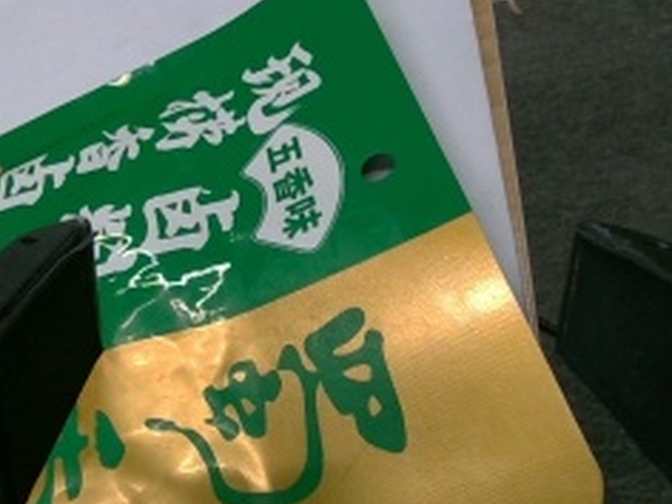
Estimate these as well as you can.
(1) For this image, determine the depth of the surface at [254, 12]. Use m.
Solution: 0.184
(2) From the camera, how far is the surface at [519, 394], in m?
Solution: 0.111
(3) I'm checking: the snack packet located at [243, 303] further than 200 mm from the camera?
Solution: no
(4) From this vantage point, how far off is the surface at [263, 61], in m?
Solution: 0.171
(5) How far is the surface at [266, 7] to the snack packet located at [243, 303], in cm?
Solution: 10.0
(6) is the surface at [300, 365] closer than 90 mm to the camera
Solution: no
